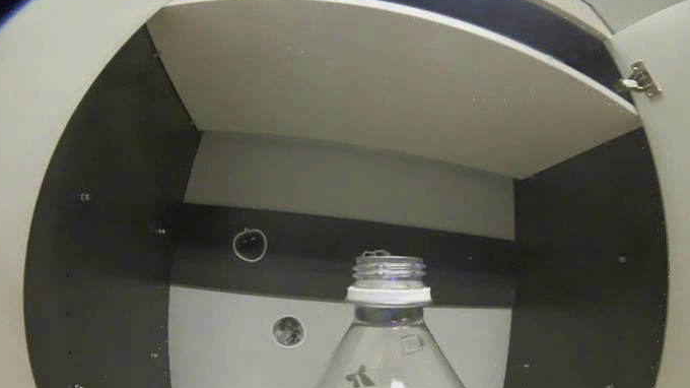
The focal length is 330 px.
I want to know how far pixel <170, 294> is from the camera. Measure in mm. approx. 342 mm
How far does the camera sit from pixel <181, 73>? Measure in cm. approx. 28.4 cm
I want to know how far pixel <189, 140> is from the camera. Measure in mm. approx. 368 mm
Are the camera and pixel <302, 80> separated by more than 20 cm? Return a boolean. true
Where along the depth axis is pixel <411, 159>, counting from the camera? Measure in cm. approx. 44.8 cm
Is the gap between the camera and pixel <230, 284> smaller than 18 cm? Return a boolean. false
